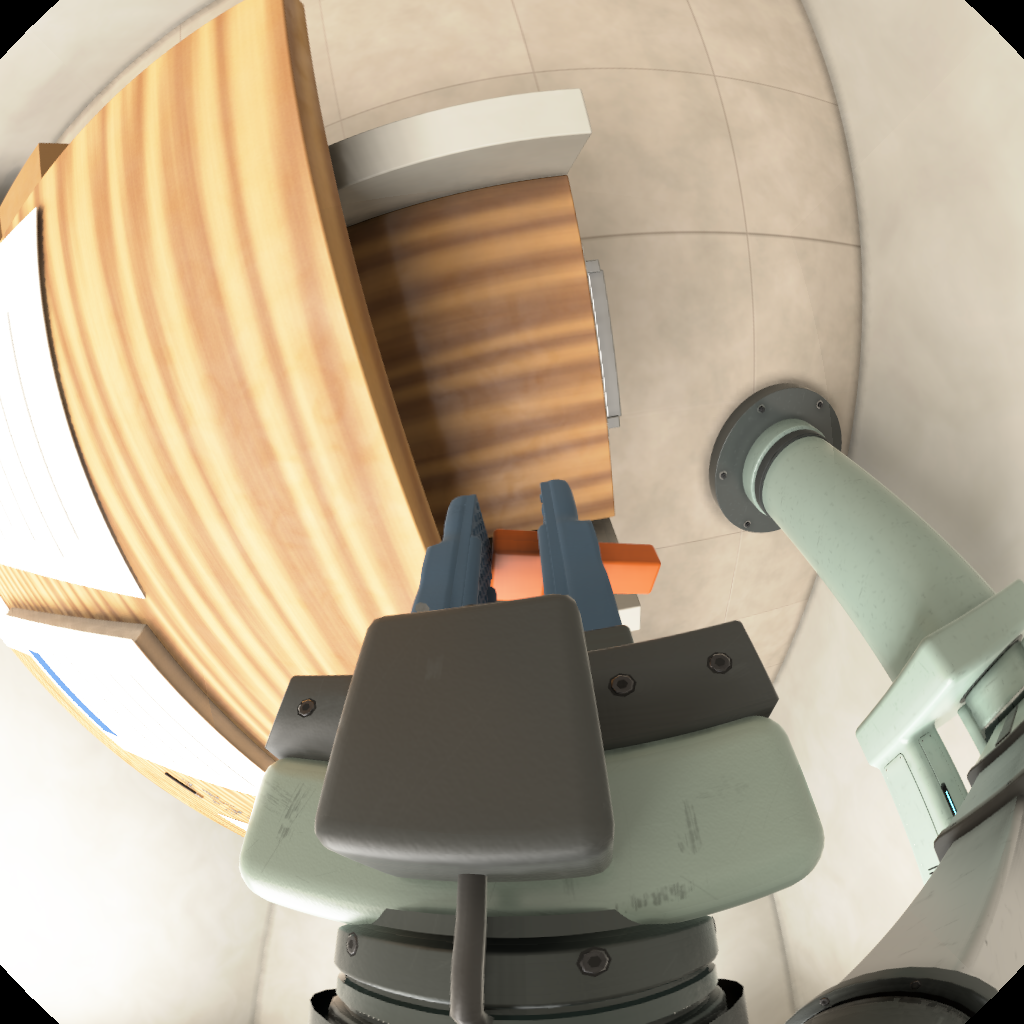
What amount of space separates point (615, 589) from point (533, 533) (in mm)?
41

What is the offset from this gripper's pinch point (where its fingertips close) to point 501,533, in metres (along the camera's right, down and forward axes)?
(-0.005, 0.006, 0.002)

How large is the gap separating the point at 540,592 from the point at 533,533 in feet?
0.08

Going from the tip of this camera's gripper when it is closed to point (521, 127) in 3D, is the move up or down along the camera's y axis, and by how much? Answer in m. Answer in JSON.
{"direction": "up", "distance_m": 0.260}

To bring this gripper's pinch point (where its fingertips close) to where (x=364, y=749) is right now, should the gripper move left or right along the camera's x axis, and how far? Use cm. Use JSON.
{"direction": "left", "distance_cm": 1.8}

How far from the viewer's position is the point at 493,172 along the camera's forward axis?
0.27 m

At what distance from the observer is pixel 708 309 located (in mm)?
847

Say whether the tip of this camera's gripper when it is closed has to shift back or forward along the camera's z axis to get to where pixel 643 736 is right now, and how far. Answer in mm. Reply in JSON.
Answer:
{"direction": "back", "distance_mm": 104}

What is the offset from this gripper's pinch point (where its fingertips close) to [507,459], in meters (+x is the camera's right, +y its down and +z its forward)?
(-0.006, -0.062, 0.310)

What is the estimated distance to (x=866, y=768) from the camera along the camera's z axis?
2.925ft

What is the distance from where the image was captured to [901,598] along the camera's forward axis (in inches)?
18.82

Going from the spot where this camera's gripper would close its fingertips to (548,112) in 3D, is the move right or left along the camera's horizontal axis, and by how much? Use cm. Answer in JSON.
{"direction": "right", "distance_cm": 2.4}

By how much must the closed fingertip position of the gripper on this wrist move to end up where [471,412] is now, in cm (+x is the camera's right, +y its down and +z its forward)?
(-4.5, -11.1, 27.9)

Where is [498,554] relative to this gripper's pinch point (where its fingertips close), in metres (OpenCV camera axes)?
(-0.006, 0.013, -0.007)

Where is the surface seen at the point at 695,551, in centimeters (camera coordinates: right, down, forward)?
(59.5, 12.8, 124.2)

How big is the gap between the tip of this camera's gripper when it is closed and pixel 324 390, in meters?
0.15

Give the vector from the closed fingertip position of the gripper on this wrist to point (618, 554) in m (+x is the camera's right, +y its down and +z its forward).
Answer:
(0.041, 0.014, 0.002)

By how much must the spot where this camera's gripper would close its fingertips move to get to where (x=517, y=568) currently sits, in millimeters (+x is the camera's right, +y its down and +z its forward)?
(1, 19, -4)

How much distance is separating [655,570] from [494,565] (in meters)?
0.07

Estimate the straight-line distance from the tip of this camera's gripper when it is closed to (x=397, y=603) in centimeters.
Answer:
19.5
